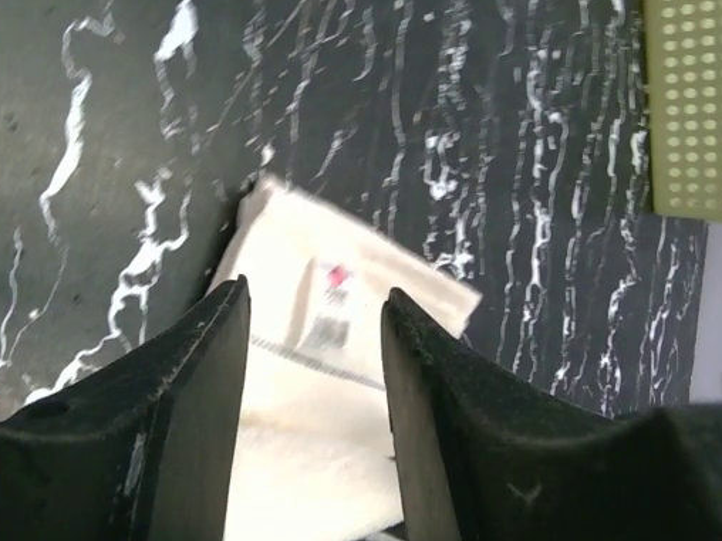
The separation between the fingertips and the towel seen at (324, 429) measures 7 inches.
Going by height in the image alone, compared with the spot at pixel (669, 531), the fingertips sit higher.
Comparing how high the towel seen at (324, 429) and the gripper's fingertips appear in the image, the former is lower.
